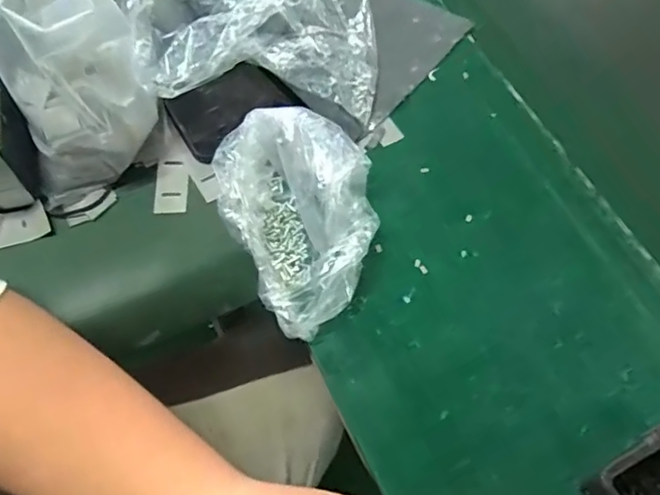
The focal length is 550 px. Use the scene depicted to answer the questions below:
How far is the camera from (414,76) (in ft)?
1.688

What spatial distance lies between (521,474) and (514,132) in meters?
0.285

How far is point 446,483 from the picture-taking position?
374mm

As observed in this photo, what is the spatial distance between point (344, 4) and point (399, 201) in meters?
0.208

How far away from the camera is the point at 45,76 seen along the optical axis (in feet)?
1.144

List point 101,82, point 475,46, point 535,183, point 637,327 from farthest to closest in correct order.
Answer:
point 475,46
point 535,183
point 637,327
point 101,82

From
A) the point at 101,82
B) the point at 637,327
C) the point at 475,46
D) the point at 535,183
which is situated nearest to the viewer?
the point at 101,82

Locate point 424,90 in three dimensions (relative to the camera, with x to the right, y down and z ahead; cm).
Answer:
(8.8, -14.9, 51.3)

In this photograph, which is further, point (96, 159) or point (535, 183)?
point (535, 183)

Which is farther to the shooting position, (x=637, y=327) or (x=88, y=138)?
(x=637, y=327)

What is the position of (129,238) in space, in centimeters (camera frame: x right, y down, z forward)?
(-15.6, -0.8, 41.6)

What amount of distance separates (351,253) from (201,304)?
0.120 meters

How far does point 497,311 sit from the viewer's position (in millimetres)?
437

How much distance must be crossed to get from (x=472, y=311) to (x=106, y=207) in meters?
0.296

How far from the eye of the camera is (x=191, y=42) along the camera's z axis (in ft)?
1.284

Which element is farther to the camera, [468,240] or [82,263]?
[468,240]

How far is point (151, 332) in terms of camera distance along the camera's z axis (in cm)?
40.3

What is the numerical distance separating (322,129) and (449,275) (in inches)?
6.06

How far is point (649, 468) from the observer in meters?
0.392

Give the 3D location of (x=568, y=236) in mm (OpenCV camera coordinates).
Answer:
(199, -11, 471)

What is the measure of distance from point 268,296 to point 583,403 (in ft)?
0.783

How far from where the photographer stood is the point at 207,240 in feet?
1.396

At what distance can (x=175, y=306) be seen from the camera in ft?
1.328
